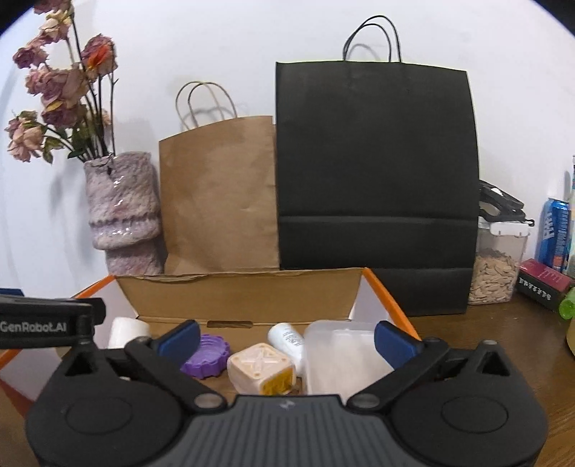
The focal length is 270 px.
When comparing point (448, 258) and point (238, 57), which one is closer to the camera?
point (448, 258)

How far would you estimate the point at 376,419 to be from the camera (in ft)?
0.161

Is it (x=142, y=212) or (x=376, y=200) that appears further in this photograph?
(x=142, y=212)

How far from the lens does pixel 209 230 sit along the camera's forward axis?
0.378 m

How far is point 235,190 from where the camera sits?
1.175ft

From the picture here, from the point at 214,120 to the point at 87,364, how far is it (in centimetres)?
43.2

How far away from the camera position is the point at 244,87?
37.2cm

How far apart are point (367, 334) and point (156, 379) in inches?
5.86

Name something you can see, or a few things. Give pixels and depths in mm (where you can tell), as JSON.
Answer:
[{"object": "dark red box", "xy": [544, 282]}, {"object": "purple ridged lid", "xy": [207, 356], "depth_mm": 230}, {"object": "white bottle", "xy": [288, 341], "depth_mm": 234}, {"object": "translucent tub", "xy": [341, 356], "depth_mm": 165}, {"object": "cream cube", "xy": [262, 370], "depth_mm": 196}, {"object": "blue can", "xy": [553, 234]}]

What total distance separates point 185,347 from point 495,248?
14.93 inches

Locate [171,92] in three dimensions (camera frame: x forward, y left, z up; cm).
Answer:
(38.8, 21.5, 30.8)

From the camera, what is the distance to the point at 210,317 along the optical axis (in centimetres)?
32.3

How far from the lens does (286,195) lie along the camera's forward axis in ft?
1.013

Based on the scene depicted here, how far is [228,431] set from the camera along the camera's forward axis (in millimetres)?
46

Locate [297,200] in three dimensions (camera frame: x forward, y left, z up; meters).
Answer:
(0.308, -0.011, 0.070)

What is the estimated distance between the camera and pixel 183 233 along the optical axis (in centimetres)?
40.1

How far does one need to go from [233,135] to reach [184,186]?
11.0 centimetres

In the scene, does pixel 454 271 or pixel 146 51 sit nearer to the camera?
pixel 454 271
